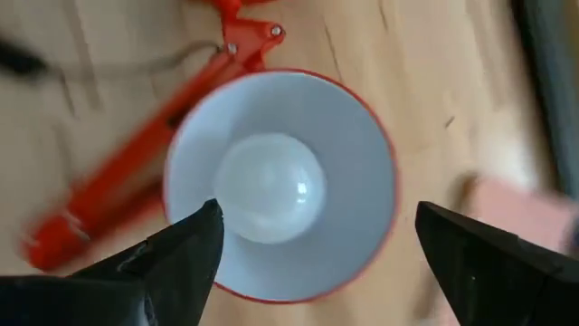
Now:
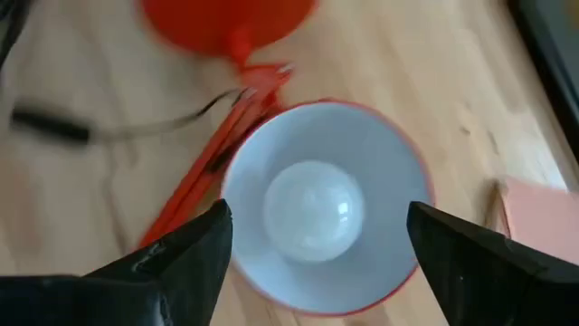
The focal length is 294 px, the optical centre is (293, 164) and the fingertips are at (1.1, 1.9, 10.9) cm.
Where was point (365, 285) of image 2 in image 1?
[318, 271]
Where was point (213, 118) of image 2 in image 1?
[187, 68]
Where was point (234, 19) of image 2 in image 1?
out of view
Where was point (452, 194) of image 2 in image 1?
[426, 186]
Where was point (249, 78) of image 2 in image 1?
[234, 32]
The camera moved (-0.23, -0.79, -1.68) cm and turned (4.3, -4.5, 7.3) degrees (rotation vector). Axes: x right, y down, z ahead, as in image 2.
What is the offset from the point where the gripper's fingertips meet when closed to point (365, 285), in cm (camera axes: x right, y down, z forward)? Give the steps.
Match in image 1: (318, 271)
Lens distortion: small
Corrected for the turn = (318, 271) rotated by (-4.3, 4.5, -7.3) degrees = (358, 292)
Parallax in x = 358 − 365 = -7 px, too small to triangulate
Depth by eye ≈ 17.2 cm
Right of the camera = (x − centre x) × depth / focal length = (365 − 293) × 17.2 / 294 = 4.2 cm
Down from the camera = (y − centre y) × depth / focal length = (285 − 164) × 17.2 / 294 = 7.1 cm
From the fingertips = (right, down, depth) − fingertips = (4.2, 7.1, 17.2) − (1.1, 1.9, 10.9) = (3.1, 5.2, 6.3) cm
Between the fingers? no
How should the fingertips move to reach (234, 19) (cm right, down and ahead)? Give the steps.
Match in image 1: out of view, so can't triangulate
Depth by eye ≈ 23.3 cm
Right of the camera = (x − centre x) × depth / focal length = (234 − 293) × 23.3 / 294 = -4.7 cm
Down from the camera = (y − centre y) × depth / focal length = (19 − 164) × 23.3 / 294 = -11.5 cm
From the fingertips = (right, down, depth) − fingertips = (-4.7, -11.5, 23.3) − (1.1, 1.9, 10.9) = (-5.8, -13.4, 12.4) cm
Between the fingers? no
